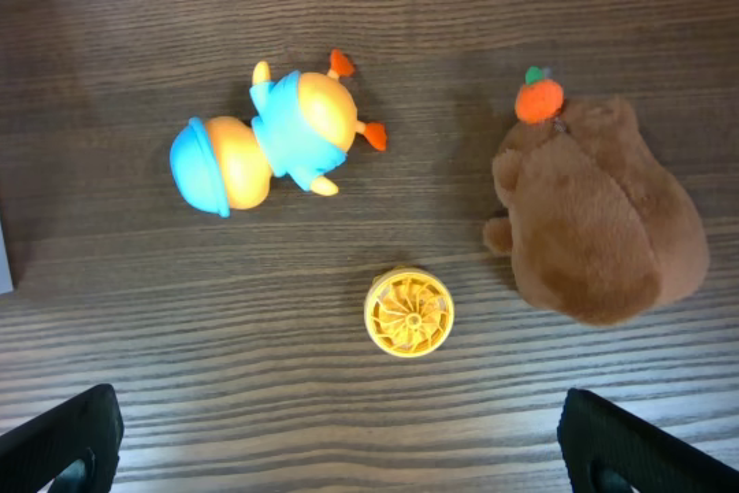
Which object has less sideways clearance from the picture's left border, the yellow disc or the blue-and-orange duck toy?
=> the blue-and-orange duck toy
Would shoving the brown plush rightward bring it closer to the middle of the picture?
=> no
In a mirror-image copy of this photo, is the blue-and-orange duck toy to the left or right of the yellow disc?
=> right
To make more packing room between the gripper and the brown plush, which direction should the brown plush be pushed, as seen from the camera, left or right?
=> right
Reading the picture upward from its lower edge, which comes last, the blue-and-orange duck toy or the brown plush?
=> the blue-and-orange duck toy
